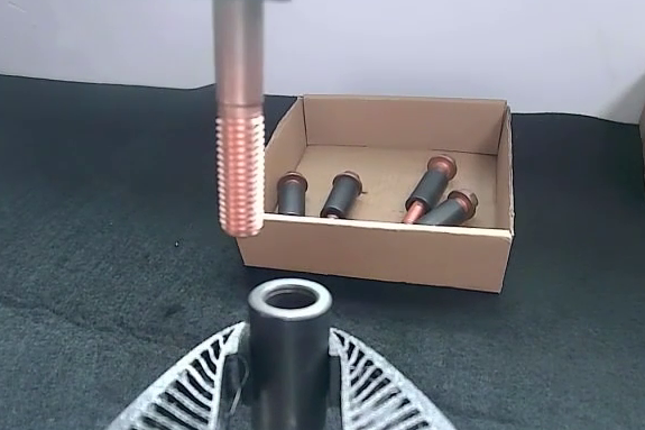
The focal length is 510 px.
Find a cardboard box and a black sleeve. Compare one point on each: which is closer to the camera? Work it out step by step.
Cardboard box: pixel (383, 249), depth ≈ 27.7 cm
Black sleeve: pixel (287, 371), depth ≈ 11.7 cm
Comparison: 11.7 < 27.7
Closer: black sleeve
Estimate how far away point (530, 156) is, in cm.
37.9
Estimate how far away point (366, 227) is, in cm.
26.8
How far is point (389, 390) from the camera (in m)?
0.107
